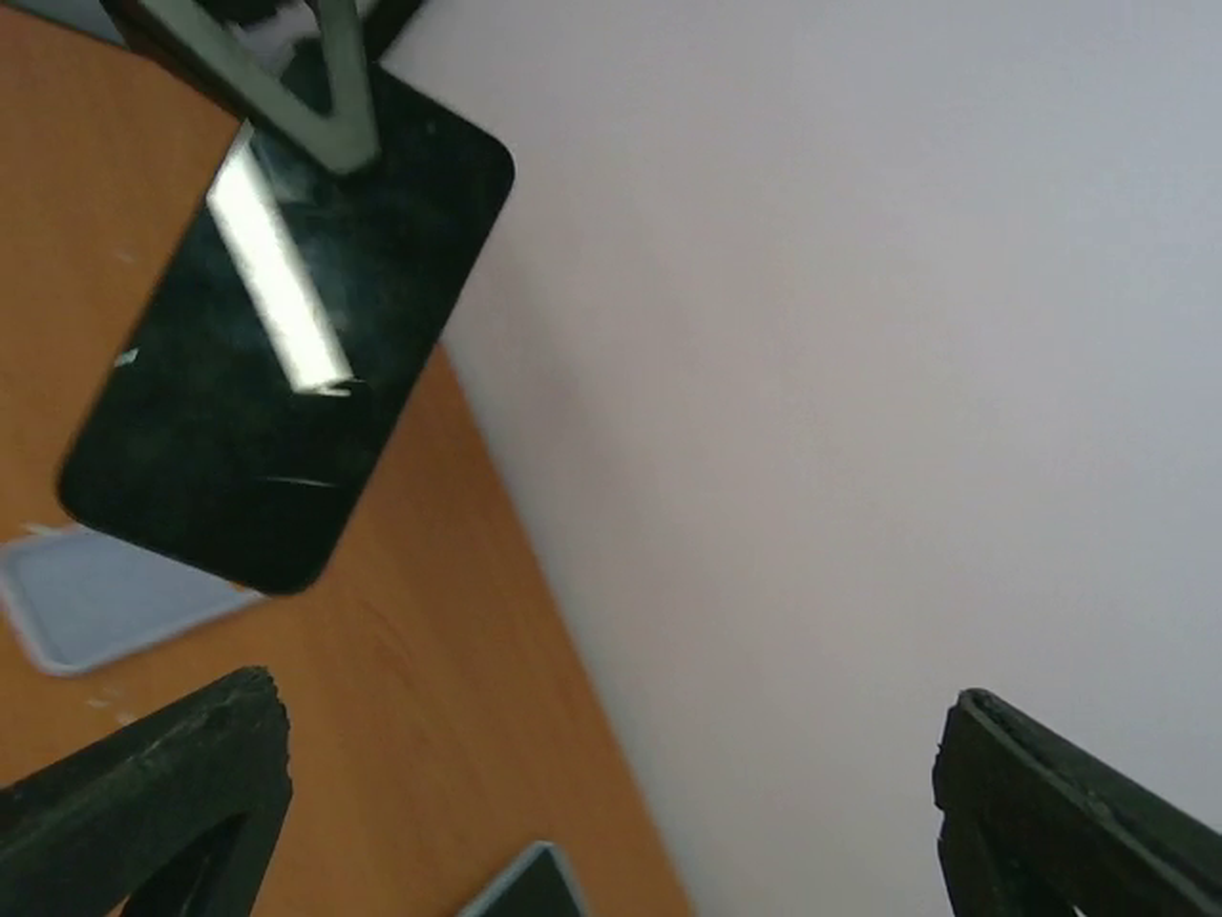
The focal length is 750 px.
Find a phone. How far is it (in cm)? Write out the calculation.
Location: (231, 440)
Edge pixels: (172, 556), (407, 86)
Size in the image = √((407 − 172)² + (556 − 86)²) = 525 px
Actual size ≈ 14.5 cm
Depth = focal length × actual size / size in the image = 750 × 14.5 / 525 = 20.7 cm
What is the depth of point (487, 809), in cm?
53.1
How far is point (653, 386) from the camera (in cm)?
63.2
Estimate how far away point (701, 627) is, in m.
0.622
